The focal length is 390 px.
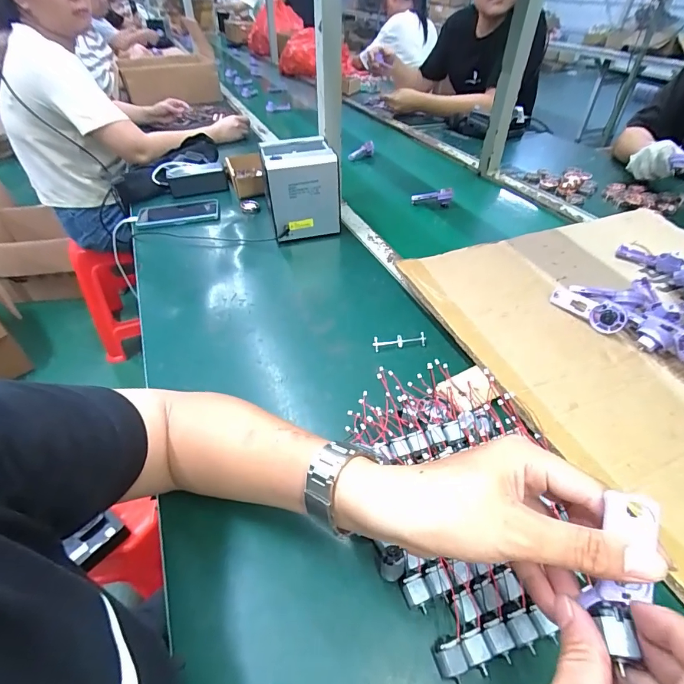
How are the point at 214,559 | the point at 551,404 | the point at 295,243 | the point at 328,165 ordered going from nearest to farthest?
the point at 214,559 → the point at 551,404 → the point at 328,165 → the point at 295,243

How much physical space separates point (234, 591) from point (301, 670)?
0.080m

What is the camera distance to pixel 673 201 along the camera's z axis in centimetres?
89.8

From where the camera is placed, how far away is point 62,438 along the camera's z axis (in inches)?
10.08

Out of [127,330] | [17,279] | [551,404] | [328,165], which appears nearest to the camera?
[551,404]

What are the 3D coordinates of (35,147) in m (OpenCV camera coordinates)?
(-0.834, -0.528, 1.061)

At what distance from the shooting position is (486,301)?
0.555 meters

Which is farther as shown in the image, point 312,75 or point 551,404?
point 312,75

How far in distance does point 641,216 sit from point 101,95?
128.9 cm

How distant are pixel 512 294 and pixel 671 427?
0.805ft

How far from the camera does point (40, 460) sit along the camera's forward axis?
23.7cm

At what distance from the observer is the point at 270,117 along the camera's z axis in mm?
1544

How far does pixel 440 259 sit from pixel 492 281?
90 mm

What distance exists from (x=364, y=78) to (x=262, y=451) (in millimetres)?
2384

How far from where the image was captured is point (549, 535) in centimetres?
20.1

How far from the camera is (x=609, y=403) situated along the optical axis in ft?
1.450

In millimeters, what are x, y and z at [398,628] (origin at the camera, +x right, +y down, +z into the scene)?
(46, 230, 313)

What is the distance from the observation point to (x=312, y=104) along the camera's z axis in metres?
1.935

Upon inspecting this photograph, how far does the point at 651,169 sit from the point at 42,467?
120.3cm

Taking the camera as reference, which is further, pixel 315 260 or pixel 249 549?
pixel 315 260

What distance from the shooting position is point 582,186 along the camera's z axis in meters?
0.927

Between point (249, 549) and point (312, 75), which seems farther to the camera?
point (312, 75)

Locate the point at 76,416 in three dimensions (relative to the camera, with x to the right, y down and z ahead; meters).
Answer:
(-0.188, 0.052, 0.277)
